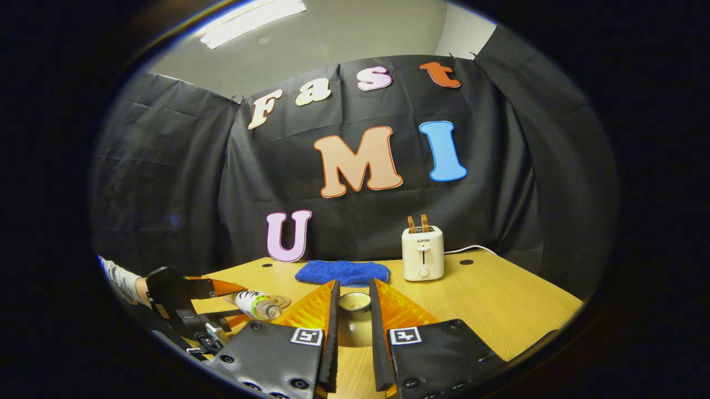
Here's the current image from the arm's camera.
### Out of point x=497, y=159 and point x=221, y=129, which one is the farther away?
Point x=221, y=129.

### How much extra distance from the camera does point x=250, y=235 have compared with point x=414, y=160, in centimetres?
21.8 centimetres.

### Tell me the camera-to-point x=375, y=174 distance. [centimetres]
77.7 centimetres.

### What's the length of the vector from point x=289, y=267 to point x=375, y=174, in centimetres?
63.3 centimetres.

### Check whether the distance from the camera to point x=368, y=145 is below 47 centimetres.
No.

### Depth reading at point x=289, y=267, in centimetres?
74.6 centimetres.

